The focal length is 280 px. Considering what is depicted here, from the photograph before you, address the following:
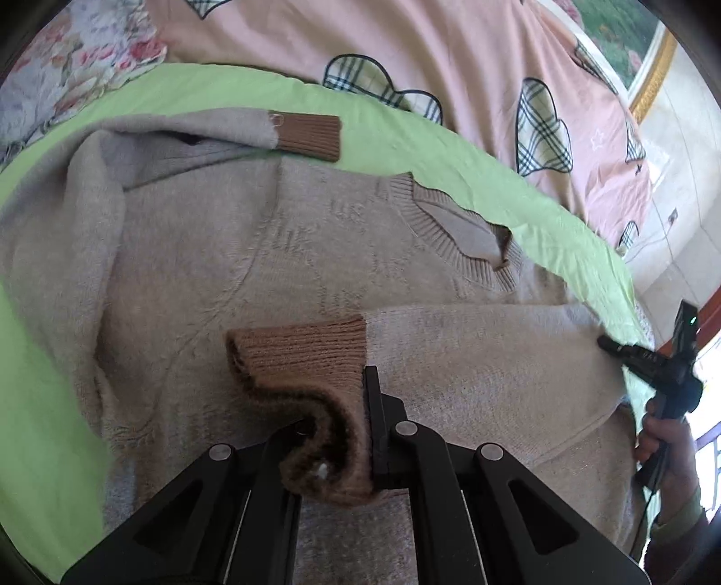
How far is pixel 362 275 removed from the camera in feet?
0.523

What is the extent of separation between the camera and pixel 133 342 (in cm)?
8.8

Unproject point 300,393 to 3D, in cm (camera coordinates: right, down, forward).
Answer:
(-1.8, 3.0, 8.6)

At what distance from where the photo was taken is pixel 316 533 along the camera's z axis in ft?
0.262

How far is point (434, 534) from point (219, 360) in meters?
0.097

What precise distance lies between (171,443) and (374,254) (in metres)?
0.152

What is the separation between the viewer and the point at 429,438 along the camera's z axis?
0.240 feet

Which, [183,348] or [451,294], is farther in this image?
[451,294]

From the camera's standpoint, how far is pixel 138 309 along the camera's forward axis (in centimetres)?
9.6

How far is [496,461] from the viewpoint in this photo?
2.40 inches

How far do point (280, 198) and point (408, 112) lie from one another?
307 mm

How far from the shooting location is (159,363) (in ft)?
0.296

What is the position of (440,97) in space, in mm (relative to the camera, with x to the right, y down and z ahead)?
(130, -314, 323)

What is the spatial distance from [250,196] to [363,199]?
8.5cm

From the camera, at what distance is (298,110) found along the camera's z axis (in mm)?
248

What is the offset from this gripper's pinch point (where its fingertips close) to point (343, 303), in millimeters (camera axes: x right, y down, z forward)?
(-6, -34, 14)

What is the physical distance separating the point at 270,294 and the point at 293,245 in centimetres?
3.7

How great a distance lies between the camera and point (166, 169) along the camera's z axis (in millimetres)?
141

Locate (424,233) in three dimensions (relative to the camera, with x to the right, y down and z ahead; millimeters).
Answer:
(55, -56, 212)

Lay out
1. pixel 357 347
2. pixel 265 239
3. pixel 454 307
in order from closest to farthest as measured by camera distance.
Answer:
pixel 357 347
pixel 265 239
pixel 454 307

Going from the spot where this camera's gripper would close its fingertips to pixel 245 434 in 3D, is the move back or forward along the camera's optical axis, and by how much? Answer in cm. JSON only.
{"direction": "back", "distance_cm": 4.1}

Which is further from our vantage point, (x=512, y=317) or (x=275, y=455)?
(x=512, y=317)

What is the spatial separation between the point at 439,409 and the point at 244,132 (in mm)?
212

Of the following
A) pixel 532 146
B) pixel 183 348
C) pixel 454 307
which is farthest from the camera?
pixel 532 146

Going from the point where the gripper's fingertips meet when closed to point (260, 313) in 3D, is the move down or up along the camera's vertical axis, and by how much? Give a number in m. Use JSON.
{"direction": "up", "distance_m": 0.030}

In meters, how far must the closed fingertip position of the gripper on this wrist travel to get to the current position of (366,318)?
0.029

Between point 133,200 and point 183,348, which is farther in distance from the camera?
point 133,200
